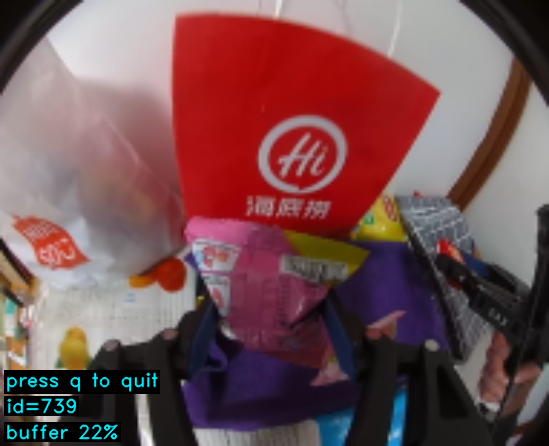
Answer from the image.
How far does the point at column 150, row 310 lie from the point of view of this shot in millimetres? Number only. 212
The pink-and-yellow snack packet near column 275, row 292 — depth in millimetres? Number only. 95
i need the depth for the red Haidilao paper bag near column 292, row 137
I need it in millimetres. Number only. 162
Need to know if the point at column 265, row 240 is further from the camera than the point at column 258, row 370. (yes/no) No.
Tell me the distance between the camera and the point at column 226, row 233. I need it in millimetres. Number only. 98
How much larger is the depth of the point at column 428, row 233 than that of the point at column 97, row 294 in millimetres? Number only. 140
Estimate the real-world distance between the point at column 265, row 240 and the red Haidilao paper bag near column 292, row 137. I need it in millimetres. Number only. 107
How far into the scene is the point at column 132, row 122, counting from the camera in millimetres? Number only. 192
